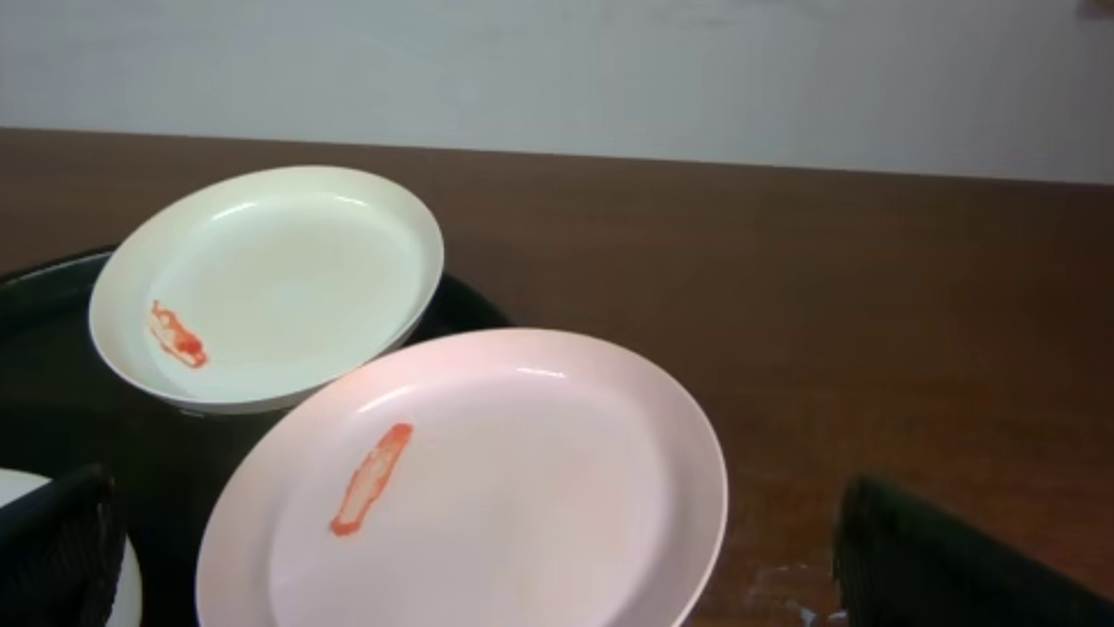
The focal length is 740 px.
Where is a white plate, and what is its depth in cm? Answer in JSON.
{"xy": [476, 502], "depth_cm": 28.4}
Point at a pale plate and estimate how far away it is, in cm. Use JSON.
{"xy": [289, 259], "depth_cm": 43.8}
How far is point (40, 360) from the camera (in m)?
0.386
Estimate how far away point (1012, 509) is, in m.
0.302
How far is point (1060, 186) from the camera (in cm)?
56.1
